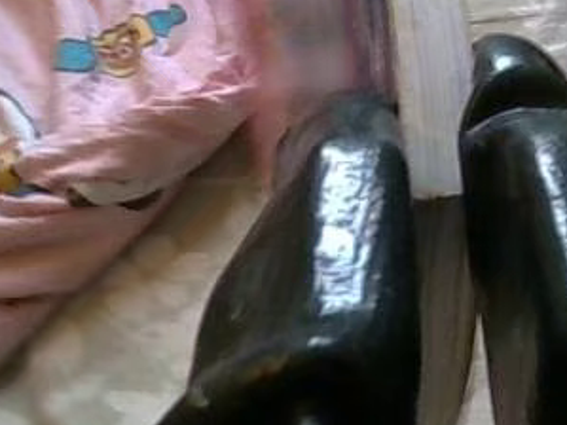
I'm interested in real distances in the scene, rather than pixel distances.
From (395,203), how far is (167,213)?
0.51 meters

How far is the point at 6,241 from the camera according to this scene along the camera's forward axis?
51.6 centimetres

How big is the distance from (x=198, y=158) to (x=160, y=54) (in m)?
0.15

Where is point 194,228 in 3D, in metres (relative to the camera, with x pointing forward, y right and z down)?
(0.556, -0.062, 0.011)

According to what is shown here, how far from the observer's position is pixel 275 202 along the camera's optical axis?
70 millimetres

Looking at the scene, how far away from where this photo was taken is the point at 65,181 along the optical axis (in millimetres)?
523

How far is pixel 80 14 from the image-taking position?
28.62 inches

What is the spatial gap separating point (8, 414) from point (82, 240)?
0.11 meters

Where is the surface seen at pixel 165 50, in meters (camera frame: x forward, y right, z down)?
(0.674, -0.100, -0.141)

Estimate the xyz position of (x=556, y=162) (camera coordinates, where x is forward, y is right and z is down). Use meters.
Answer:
(0.064, 0.024, -0.004)

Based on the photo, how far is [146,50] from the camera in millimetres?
676

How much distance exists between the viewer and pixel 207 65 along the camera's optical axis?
65.0 cm

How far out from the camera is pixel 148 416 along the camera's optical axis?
0.47 meters

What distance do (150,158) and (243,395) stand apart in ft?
1.56

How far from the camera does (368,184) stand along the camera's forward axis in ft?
0.21

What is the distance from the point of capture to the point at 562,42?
0.61m

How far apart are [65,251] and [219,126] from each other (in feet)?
0.44

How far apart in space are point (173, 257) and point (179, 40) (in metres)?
0.23
